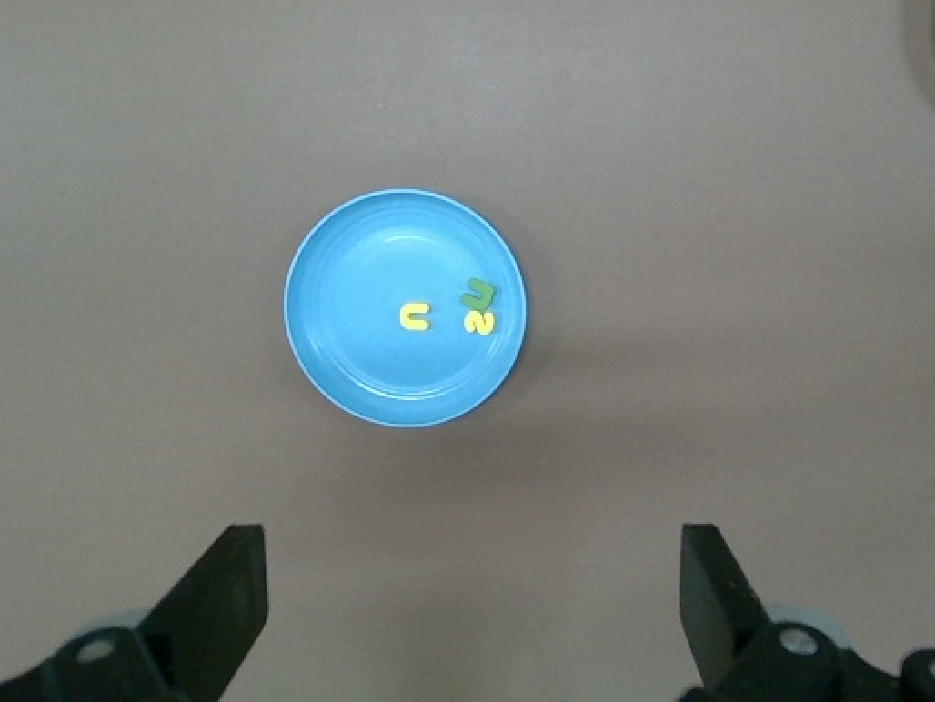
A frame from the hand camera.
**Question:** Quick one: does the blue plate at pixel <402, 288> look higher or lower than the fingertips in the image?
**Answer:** higher

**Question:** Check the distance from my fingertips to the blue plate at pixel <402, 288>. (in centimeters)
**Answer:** 44.1 cm

